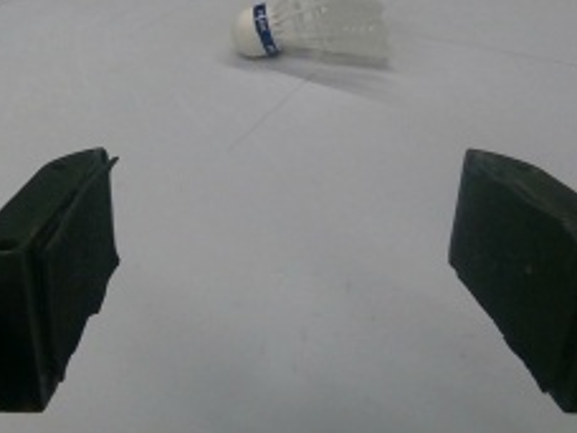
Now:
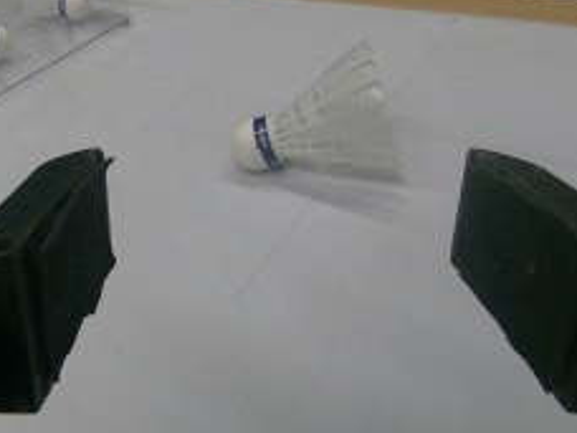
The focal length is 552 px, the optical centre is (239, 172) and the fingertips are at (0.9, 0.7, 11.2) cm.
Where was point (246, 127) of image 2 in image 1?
[247, 14]
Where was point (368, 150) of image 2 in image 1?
[359, 32]
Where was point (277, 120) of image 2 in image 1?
[275, 7]
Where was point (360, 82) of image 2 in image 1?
out of view
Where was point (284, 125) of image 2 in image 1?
[282, 10]
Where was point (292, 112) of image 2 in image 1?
out of view
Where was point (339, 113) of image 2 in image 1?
out of view
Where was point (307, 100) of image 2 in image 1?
out of view
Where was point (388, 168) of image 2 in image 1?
[378, 56]
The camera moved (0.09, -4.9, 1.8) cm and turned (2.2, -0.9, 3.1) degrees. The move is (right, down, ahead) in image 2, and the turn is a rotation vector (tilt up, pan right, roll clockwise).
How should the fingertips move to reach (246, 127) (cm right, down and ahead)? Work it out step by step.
Same point in image 1: (247, 14)
Lens distortion: small
With the camera's turn undone = (247, 14) rotated by (-2.2, 0.9, -3.1) degrees = (248, 36)
Parallax in y = 36 - 127 = -91 px
Pixels from centre = 36 - 172 = -136 px
Depth = (focal length * move down - pixels from centre * move ahead) / parallax = (552 * (-4.9) - (-136) * 1.8) / (-91) = (-2704.8 - (-244.8)) / (-91) = -2460 / (-91) = 27.0 cm
Right of the camera = (x - centre x) * depth / focal length = (246 - 239) * 27.0 / 552 = 0.3 cm
Down from the camera = (y - centre y) * depth / focal length = (127 - 172) * 27.0 / 552 = -2.2 cm
From the fingertips = (right, down, depth) - fingertips = (0.3, -2.2, 27.0) - (0.9, 0.7, 11.2) = (-0.6, -2.9, 15.8) cm
Between the fingers? no
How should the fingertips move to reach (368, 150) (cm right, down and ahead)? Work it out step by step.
Same point in image 1: (359, 32)
Lens distortion: small
With the camera's turn undone = (359, 32) rotated by (-2.2, 0.9, -3.1) degrees = (360, 47)
Parallax in y = 47 - 150 = -103 px
Pixels from centre = 47 - 172 = -125 px
Depth = (focal length * move down - pixels from centre * move ahead) / parallax = (552 * (-4.9) - (-125) * 1.8) / (-103) = (-2704.8 - (-225)) / (-103) = -2479.8 / (-103) = 24.1 cm
Right of the camera = (x - centre x) * depth / focal length = (368 - 239) * 24.1 / 552 = 5.6 cm
Down from the camera = (y - centre y) * depth / focal length = (150 - 172) * 24.1 / 552 = -1.0 cm
From the fingertips = (right, down, depth) - fingertips = (5.6, -1.0, 24.1) - (0.9, 0.7, 11.2) = (4.7, -1.7, 12.9) cm
Between the fingers? no
